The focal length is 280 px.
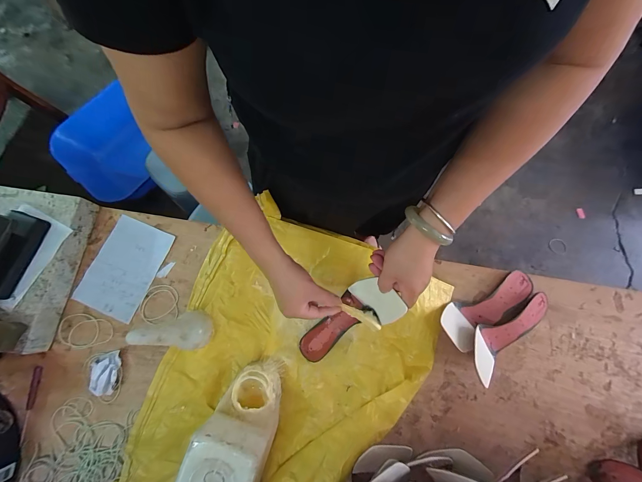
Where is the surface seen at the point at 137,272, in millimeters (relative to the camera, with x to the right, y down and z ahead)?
(-379, 64, 577)

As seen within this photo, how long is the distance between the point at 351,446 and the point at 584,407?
1.414ft

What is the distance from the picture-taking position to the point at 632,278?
123.5 cm

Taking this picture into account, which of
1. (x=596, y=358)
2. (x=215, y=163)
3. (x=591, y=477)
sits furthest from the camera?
(x=596, y=358)

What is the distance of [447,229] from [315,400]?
0.38 meters

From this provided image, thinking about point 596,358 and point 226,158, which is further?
point 596,358

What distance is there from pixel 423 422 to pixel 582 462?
273 mm

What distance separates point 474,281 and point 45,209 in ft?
2.85

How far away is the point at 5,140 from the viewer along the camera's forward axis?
1337 mm

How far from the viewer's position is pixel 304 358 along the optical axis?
0.53m

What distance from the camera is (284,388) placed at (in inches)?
20.05

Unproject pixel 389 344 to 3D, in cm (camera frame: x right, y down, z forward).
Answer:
(12.6, 19.0, 51.5)

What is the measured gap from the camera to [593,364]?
0.53 m

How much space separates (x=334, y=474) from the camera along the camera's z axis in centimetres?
45.0

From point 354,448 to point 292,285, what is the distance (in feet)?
0.99

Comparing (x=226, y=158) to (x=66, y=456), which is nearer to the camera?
(x=226, y=158)

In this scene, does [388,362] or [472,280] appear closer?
[388,362]

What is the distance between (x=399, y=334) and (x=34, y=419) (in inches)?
27.01

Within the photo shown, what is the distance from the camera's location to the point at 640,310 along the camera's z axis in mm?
547

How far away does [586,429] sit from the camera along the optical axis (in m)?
0.50

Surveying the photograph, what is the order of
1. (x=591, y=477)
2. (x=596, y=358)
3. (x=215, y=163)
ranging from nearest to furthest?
(x=215, y=163)
(x=591, y=477)
(x=596, y=358)

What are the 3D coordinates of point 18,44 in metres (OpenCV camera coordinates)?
(-1.662, -1.077, 1.535)

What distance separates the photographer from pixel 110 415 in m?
0.52
